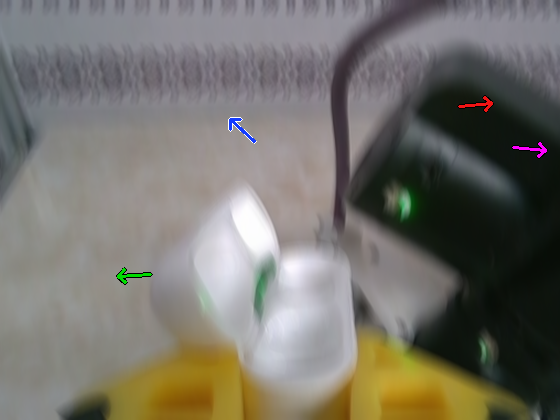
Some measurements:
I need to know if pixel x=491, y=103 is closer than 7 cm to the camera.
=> Nope
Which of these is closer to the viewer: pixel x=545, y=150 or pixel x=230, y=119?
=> pixel x=545, y=150
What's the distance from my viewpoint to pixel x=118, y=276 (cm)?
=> 44.7
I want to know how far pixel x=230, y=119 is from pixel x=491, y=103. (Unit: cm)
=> 61.1
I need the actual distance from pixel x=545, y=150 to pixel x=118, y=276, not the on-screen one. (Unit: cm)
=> 41.2
